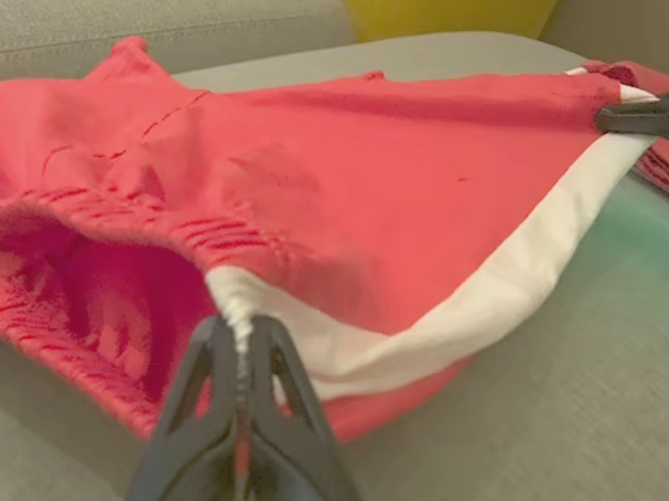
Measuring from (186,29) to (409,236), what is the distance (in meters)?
0.368

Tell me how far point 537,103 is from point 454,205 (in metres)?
0.094

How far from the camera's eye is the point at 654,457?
22.1 centimetres

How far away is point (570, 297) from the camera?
0.898 feet

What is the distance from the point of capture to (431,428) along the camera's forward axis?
19.7 cm

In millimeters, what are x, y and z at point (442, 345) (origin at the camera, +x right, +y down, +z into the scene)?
(29, 26, 179)

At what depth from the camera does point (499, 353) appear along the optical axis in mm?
232

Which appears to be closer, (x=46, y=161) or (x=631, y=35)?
(x=46, y=161)

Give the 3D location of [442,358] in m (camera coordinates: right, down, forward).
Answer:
(0.029, 0.030, 0.181)

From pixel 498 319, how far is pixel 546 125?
0.157 m

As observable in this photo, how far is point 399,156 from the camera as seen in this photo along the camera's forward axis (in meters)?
0.291

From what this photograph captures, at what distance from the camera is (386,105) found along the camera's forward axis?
0.320 meters

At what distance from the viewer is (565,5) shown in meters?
0.893

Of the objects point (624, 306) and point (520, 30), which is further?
point (520, 30)

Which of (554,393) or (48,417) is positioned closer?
(48,417)

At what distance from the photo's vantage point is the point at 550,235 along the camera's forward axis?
24.9 cm

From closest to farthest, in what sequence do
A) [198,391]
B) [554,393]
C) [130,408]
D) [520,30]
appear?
[198,391] < [130,408] < [554,393] < [520,30]

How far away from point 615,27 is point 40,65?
0.728 m

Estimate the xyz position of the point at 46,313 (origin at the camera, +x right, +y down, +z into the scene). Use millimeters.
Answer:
(-73, 16, 152)

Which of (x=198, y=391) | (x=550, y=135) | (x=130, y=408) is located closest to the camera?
(x=198, y=391)

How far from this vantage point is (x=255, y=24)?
58.0 centimetres

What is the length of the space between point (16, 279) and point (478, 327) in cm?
13.0

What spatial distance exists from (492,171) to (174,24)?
0.339 m
